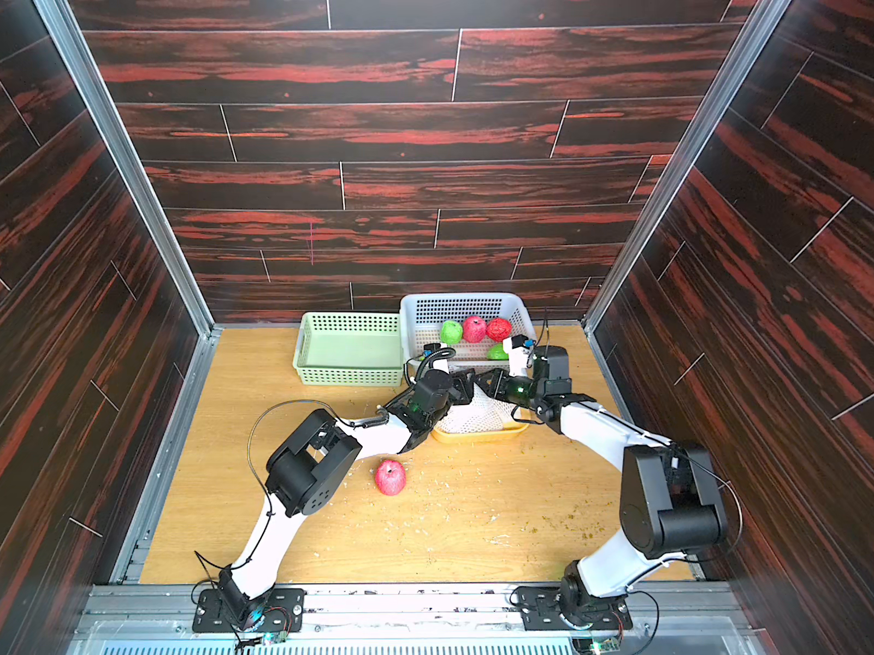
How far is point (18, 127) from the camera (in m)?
0.619
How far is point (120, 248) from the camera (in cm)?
86.4
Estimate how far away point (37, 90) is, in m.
0.655
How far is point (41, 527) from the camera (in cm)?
65.8
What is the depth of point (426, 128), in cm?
80.8
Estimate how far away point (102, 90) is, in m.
0.763
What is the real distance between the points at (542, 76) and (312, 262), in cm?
63.8
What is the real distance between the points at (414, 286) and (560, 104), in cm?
52.9
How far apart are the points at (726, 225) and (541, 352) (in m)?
0.437
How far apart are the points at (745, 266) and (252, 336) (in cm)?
116.0
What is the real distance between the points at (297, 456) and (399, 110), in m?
0.682
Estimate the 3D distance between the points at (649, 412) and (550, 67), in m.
0.798
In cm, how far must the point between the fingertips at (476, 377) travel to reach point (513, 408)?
12.9
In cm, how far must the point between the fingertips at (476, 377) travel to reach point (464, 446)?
17.3
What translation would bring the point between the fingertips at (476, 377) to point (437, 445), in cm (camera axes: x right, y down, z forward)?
-8.7, 16.3, 3.1
